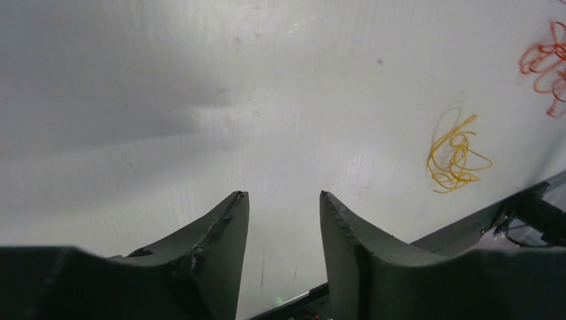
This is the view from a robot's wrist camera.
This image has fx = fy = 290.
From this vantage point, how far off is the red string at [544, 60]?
Close to 347 mm.
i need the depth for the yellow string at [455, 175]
399 mm or so.
